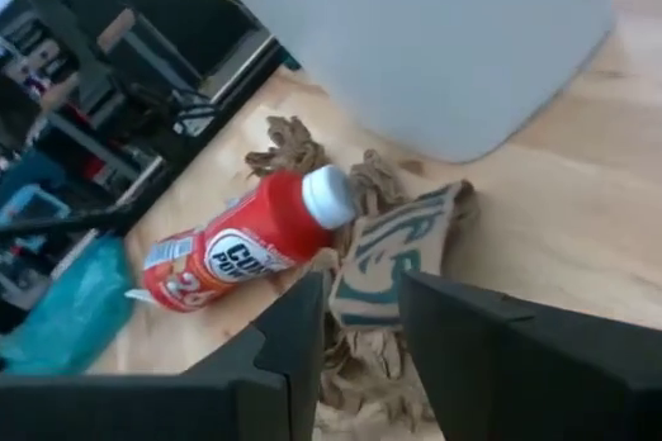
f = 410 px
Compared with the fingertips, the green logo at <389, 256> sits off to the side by 2.1 cm to the right.
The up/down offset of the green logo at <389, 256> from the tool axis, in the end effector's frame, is 2.9 cm down.
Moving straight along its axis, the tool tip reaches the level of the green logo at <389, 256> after 7.7 cm.
